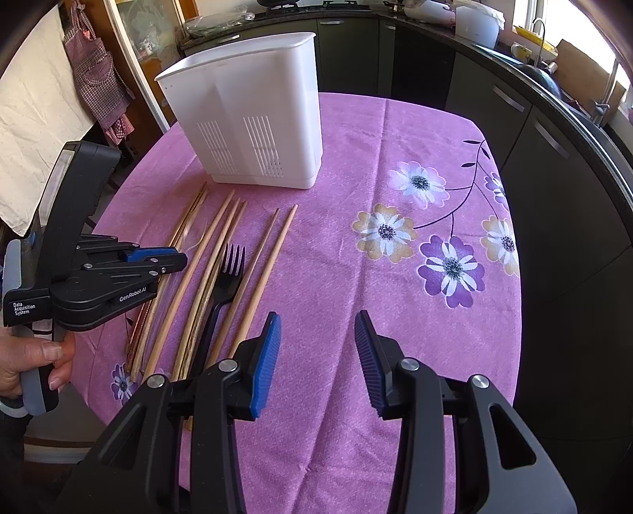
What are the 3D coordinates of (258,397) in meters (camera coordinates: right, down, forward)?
(-0.018, 0.044, 0.068)

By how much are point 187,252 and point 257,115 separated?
0.155 meters

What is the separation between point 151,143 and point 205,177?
1251mm

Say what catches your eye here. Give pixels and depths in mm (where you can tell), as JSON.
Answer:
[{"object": "sink", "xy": [546, 75]}, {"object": "tablecloth", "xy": [396, 277], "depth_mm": 201}, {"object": "fork", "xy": [226, 277], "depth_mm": 214}]

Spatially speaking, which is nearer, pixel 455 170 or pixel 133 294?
pixel 133 294

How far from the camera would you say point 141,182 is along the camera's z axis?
311 millimetres

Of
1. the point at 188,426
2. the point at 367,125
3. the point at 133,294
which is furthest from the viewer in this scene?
the point at 367,125

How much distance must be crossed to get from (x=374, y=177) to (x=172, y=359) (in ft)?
0.920

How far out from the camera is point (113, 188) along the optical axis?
4.682 feet

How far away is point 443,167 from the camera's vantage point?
0.847 ft

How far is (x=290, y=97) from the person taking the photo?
0.501ft

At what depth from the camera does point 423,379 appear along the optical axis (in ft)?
0.232

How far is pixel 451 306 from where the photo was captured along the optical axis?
184 mm

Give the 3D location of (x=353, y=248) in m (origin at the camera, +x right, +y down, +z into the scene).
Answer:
(0.035, -0.012, 0.219)

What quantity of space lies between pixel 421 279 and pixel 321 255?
0.303ft

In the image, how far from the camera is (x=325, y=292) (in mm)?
202

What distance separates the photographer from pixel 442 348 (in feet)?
0.556

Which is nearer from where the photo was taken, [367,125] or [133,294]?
[133,294]
